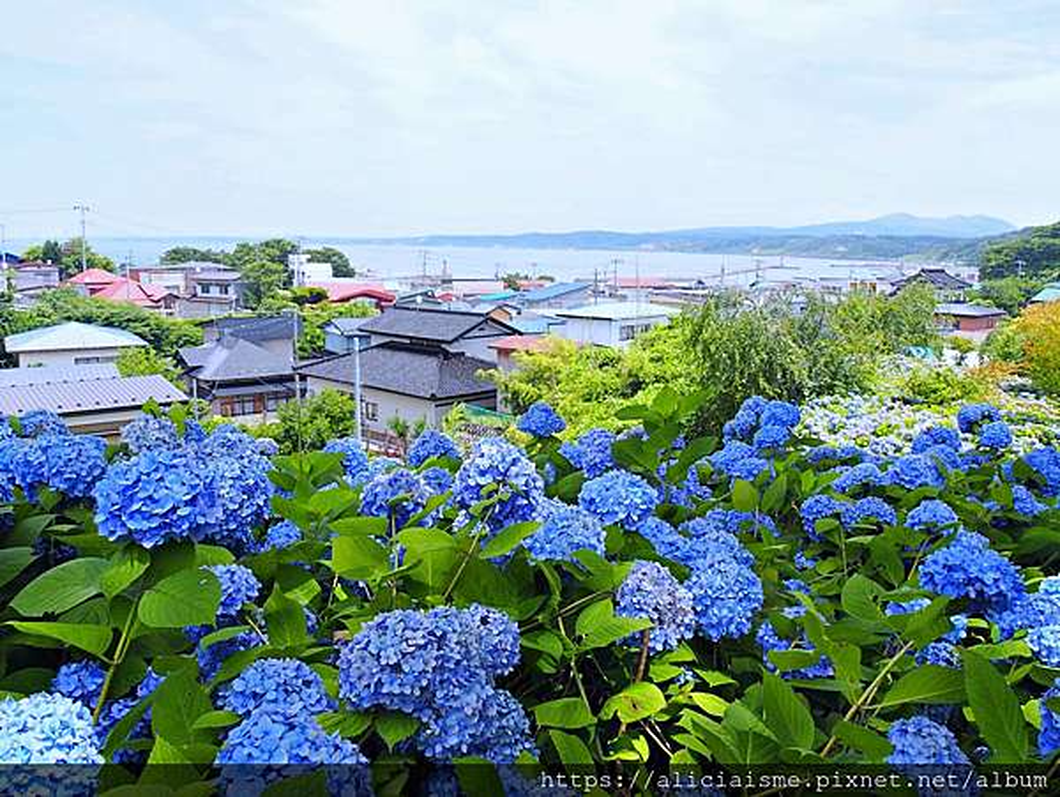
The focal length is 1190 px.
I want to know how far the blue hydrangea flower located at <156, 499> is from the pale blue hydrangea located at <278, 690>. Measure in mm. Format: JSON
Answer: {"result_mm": 319}
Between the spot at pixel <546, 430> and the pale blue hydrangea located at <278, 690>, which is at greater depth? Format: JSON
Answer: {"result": "spot at pixel <546, 430>"}
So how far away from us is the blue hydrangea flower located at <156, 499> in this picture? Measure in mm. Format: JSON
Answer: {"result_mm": 1676}
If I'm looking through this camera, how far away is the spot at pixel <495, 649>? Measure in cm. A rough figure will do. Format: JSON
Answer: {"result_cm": 168}
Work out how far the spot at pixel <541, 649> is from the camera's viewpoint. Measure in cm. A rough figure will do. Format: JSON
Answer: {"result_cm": 170}
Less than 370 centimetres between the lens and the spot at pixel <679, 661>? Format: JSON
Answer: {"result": true}
